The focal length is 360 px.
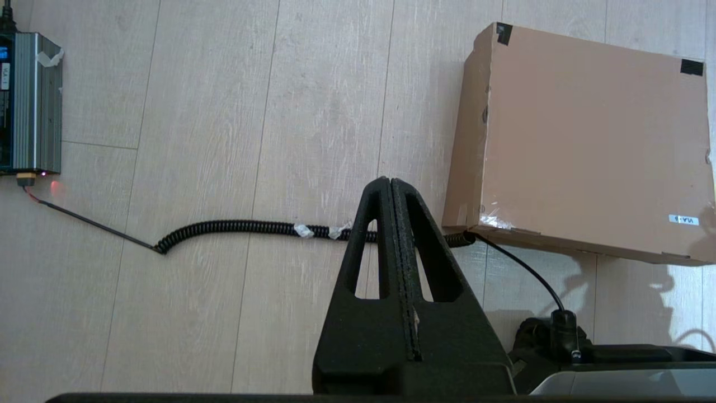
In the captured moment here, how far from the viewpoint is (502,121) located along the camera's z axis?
515 mm

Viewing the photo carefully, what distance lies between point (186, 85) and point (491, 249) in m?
0.595

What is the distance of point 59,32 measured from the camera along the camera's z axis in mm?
612

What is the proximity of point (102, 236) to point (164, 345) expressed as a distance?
21.3cm

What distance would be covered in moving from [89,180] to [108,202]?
0.169ft

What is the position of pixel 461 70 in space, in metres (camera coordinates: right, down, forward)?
(0.180, -0.231, 0.623)

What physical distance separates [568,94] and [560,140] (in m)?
0.073

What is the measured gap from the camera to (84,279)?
60.6 cm

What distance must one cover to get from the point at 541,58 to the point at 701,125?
24.7 cm

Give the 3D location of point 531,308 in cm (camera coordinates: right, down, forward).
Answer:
(30.1, 18.0, 62.2)

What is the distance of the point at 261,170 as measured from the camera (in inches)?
24.72

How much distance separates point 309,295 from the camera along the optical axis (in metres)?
0.620

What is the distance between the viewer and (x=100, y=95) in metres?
0.616

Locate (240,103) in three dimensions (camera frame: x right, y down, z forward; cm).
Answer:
(-20.2, -17.5, 62.8)

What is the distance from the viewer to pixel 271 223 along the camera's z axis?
1.999ft

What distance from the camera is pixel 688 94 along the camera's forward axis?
0.522 m

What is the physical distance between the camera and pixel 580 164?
0.501m

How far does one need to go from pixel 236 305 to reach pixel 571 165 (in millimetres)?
564
